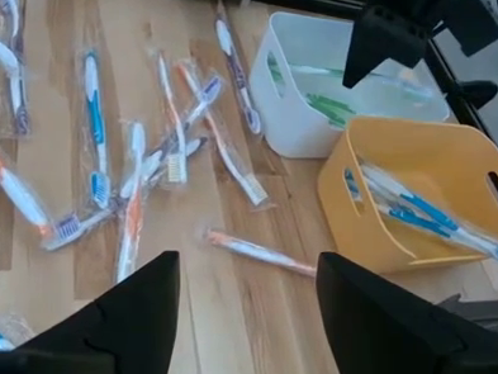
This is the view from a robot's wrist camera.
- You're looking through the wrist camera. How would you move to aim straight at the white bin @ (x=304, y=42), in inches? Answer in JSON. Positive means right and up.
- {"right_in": 3.9, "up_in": 2.3}
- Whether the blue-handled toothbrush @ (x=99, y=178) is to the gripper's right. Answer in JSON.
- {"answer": false}
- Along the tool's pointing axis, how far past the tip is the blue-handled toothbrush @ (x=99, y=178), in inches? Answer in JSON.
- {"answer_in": 9.1}
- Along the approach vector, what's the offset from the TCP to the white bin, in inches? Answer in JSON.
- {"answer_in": 16.3}
